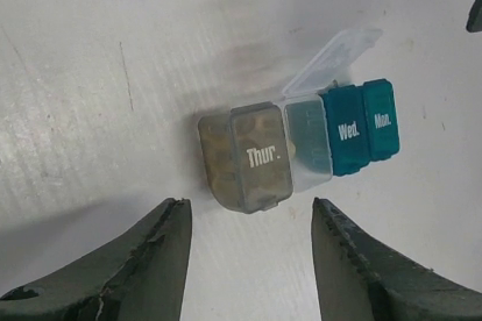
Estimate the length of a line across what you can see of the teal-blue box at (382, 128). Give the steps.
Real size ≈ 3.9 cm
Edges: (376, 81), (386, 158)
Size in pixels = √((386 - 376)² + (158 - 81)²) = 78 px
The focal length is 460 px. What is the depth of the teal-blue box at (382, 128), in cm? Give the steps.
Depth = focal length · real size / size in pixels = 460 · 3.9 / 78 = 23.0 cm
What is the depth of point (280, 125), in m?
0.181
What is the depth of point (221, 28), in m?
0.191
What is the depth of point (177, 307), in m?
0.128
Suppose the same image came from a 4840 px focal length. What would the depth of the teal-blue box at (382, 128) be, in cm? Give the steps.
Depth = focal length · real size / size in pixels = 4840 · 3.9 / 78 = 242.0 cm
